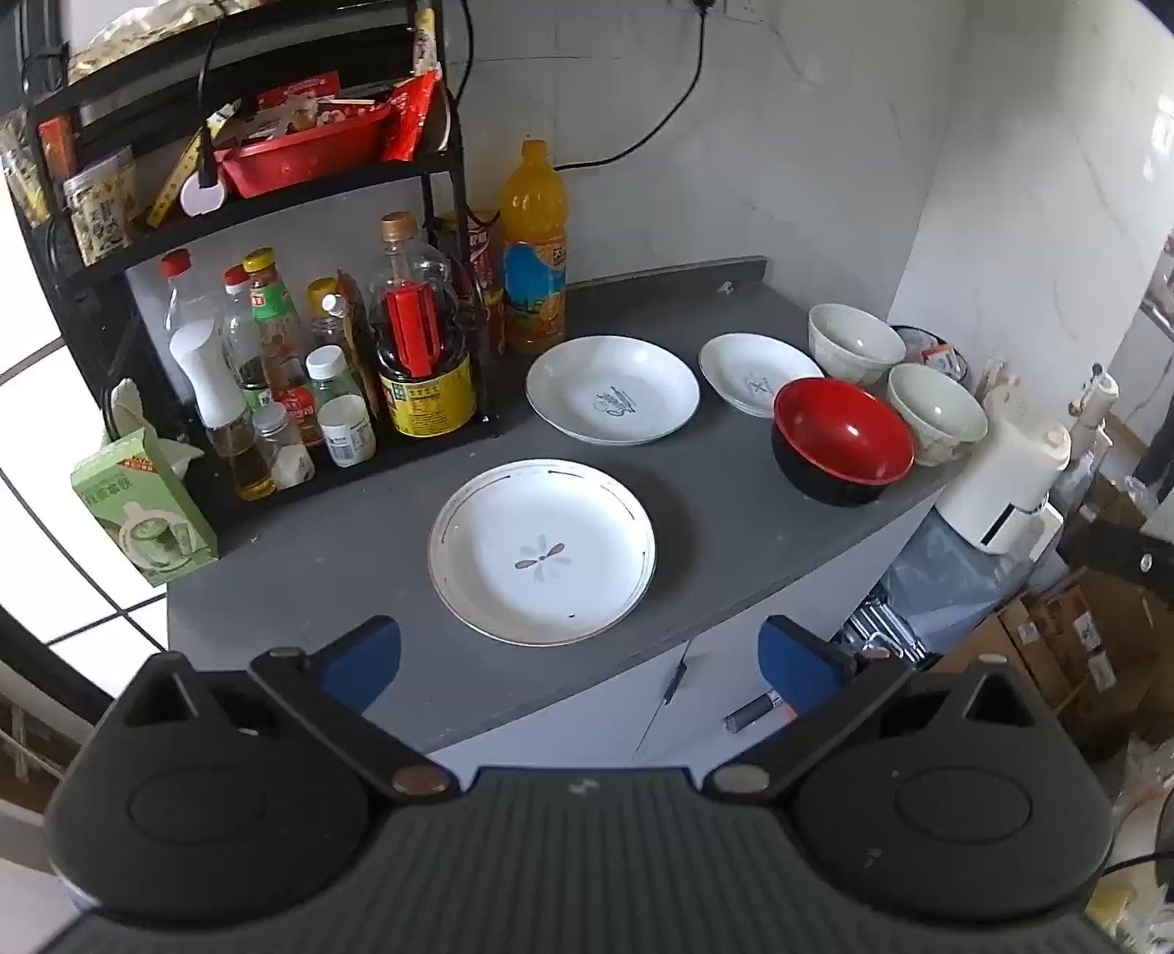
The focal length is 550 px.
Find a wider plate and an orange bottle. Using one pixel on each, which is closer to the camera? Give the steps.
Wider plate: at (613, 390), depth ≈ 66.1 cm
Orange bottle: at (534, 249), depth ≈ 59.5 cm
Compare the depths: 59.5 < 66.1
Answer: orange bottle
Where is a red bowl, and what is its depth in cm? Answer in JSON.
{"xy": [841, 435], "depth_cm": 58.6}
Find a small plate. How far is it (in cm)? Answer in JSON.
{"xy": [756, 373], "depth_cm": 69.7}
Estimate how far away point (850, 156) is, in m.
0.79
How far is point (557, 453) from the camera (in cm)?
59.0
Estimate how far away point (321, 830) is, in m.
0.05
